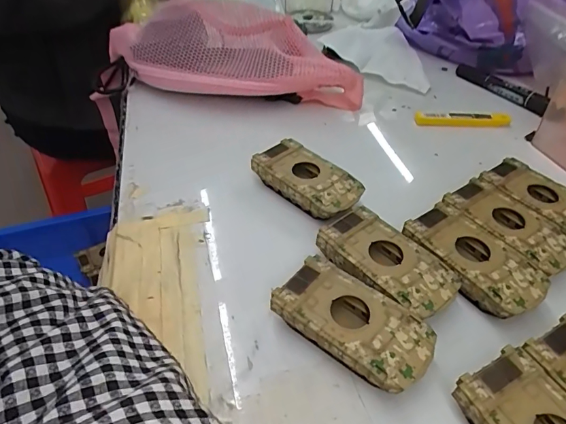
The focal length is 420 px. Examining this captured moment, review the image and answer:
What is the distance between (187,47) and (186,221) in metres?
0.224

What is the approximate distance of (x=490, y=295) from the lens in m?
0.273

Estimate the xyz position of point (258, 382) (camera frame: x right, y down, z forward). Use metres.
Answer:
(-0.015, 0.103, 0.251)

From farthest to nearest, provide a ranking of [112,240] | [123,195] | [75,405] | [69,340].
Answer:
[123,195], [112,240], [69,340], [75,405]

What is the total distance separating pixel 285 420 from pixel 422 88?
431 millimetres

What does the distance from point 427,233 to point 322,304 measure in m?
0.103

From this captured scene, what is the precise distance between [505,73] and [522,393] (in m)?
0.462

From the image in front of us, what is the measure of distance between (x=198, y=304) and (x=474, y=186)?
0.243 metres

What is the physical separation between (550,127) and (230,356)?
0.390m

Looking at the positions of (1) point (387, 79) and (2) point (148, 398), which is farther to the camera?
(1) point (387, 79)

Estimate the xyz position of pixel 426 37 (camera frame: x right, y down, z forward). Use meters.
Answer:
(0.205, -0.250, 0.595)

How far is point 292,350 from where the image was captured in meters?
0.267

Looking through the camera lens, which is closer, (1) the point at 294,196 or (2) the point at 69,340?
(2) the point at 69,340

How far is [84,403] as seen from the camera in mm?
167

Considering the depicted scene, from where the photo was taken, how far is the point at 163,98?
1.581 ft

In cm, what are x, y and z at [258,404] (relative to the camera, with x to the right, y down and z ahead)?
(-1.4, 11.2, 24.2)

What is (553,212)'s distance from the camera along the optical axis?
0.331 m

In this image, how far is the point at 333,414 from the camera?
236 millimetres

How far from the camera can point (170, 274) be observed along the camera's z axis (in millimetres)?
303

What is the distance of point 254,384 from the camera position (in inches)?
9.84

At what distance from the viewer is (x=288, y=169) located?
0.362 metres

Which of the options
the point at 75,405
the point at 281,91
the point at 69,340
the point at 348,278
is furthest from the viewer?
the point at 281,91

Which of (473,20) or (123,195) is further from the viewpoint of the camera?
(473,20)
